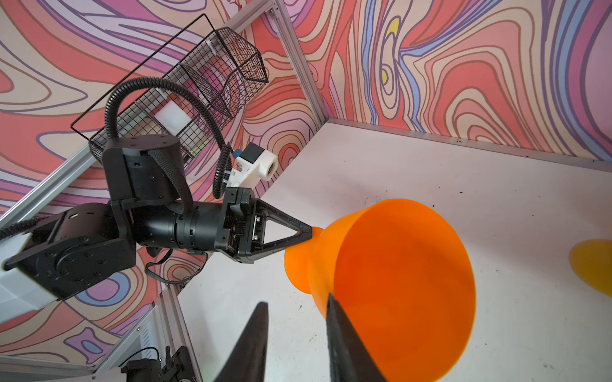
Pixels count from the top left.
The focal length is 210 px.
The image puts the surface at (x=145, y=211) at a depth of 9.5 inches.
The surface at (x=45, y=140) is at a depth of 16.3 inches.
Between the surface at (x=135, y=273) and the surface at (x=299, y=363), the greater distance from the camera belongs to the surface at (x=135, y=273).
